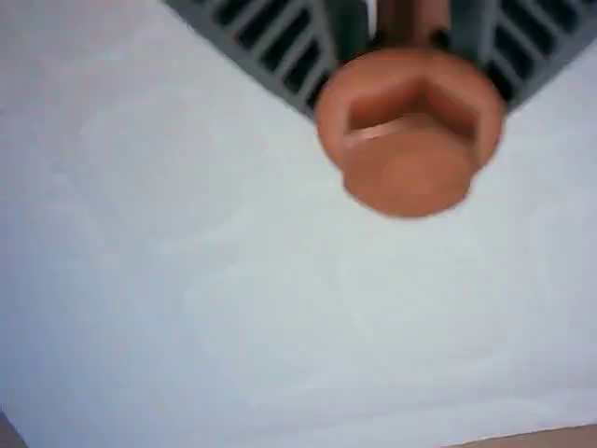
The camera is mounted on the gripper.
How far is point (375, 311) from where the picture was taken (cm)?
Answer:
26.0 centimetres
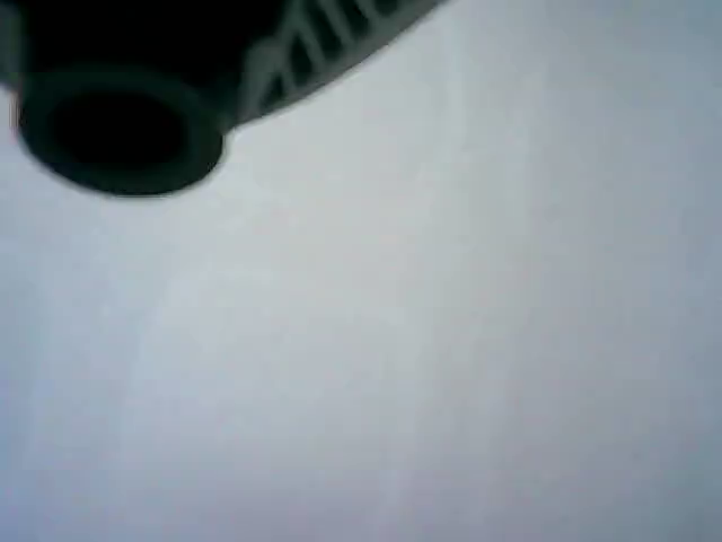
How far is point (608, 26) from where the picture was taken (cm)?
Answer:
22.2 centimetres
